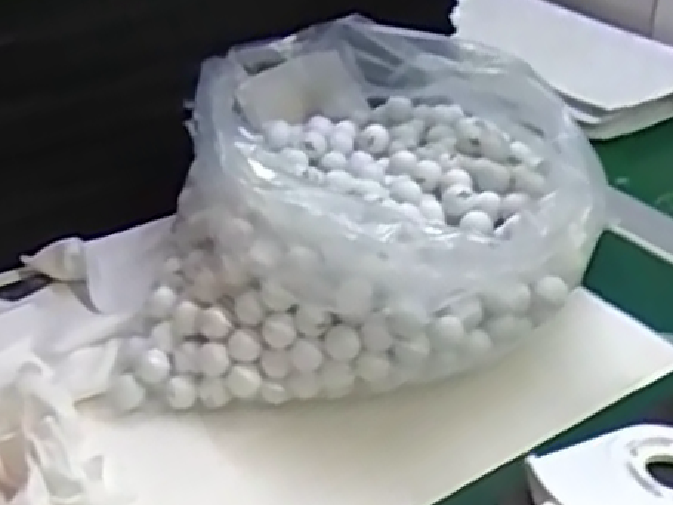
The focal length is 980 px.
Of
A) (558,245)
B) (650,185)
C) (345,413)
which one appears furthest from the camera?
(650,185)

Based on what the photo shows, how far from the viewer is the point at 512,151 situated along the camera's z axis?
0.526 meters

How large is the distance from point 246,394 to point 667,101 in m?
0.457

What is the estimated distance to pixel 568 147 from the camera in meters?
0.435

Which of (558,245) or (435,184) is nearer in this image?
(558,245)

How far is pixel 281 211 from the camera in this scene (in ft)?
1.456

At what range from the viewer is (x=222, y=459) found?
436 millimetres

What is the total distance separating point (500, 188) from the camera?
50.2 cm

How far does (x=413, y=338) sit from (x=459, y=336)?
0.075ft

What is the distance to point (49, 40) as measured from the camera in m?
0.508

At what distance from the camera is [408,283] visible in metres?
0.425

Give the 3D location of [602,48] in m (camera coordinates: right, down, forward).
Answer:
(0.228, -0.175, 0.830)

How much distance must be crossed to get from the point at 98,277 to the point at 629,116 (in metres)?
0.416

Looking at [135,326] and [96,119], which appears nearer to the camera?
[135,326]

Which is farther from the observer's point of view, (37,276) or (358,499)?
(37,276)

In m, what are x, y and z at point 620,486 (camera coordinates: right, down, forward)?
(0.109, 0.090, 0.376)

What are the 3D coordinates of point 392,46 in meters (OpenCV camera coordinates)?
(0.033, -0.120, 0.570)

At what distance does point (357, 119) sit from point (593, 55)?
1.009 ft

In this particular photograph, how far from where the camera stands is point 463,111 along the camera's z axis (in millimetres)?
583

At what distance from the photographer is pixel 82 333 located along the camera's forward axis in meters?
0.495

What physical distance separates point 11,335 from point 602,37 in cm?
57.5

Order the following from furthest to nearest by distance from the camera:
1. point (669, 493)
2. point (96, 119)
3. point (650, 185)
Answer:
point (650, 185)
point (96, 119)
point (669, 493)

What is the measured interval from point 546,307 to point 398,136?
147 millimetres
